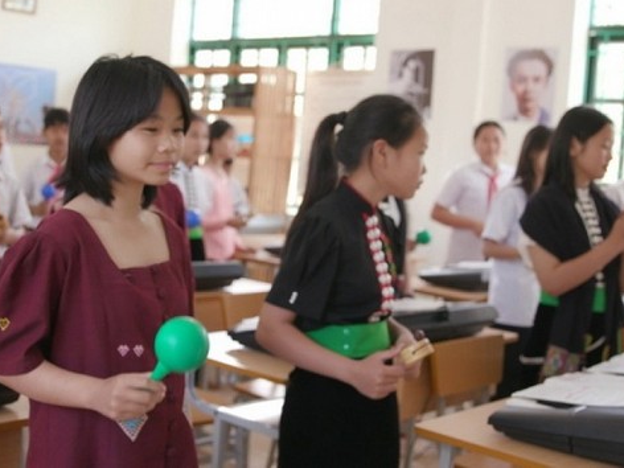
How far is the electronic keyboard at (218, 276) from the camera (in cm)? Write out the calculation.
Opposite edges: (193, 276), (244, 274)
Physical size: about 21.7 cm
Apparent size = sqrt((244 - 193)^2 + (276 - 274)^2) = 51 px
Focal length: about 940 px
Distance from the camera = focal length * physical size / apparent size = 940 * 21.7 / 51 = 400.0 cm
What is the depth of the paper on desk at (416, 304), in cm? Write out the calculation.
Opposite edges: (391, 308), (446, 303)
Physical size: about 17.6 cm
Apparent size = sqrt((446 - 391)^2 + (308 - 303)^2) = 55 px
Distance from the camera = focal length * physical size / apparent size = 940 * 17.6 / 55 = 300.8 cm
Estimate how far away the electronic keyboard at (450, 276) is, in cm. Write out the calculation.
Opposite edges: (418, 276), (490, 276)
Physical size: about 38.0 cm
Apparent size = 490 - 418 = 72 px
Distance from the camera = focal length * physical size / apparent size = 940 * 38.0 / 72 = 496.1 cm
